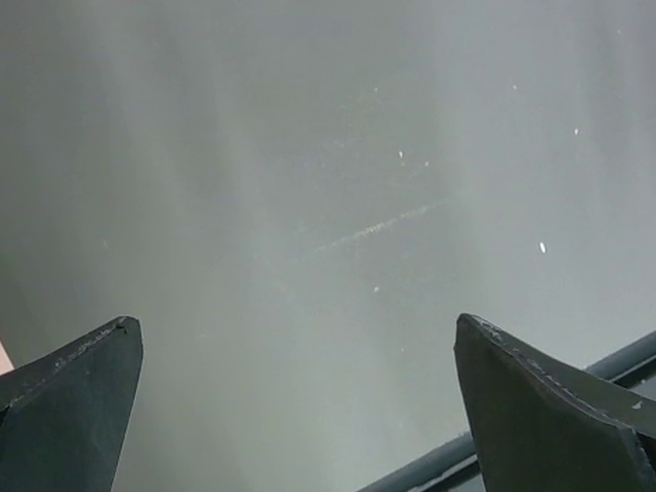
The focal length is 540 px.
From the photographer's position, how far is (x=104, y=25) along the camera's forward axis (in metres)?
0.290

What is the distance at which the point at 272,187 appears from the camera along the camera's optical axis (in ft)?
1.114

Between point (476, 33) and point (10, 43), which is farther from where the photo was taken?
point (476, 33)

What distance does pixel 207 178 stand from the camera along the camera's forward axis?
0.324 m

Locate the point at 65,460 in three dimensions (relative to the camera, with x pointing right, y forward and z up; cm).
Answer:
(-5.0, 9.8, -4.1)

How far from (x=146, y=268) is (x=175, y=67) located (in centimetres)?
11.8

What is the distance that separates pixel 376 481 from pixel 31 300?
275 mm

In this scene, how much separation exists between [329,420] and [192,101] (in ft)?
0.764

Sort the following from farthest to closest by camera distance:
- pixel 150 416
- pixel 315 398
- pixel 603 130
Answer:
pixel 603 130
pixel 315 398
pixel 150 416

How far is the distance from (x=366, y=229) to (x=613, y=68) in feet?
0.760

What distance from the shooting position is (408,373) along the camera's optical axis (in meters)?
0.399

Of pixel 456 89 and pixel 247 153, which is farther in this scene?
pixel 456 89

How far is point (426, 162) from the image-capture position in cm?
37.7

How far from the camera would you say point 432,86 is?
0.369m

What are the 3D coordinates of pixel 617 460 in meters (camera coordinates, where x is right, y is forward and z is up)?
(0.039, 0.075, -0.029)

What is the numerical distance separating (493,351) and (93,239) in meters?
0.253

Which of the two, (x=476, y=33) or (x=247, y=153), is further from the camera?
(x=476, y=33)

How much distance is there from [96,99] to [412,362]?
0.274m

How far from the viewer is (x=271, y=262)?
1.138 feet

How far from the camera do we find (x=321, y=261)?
0.360 m

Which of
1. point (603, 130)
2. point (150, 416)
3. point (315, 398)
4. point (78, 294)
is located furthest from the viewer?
point (603, 130)

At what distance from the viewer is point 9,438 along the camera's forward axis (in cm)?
7.9

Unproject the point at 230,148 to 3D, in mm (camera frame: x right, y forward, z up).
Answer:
(-59, 326, 59)
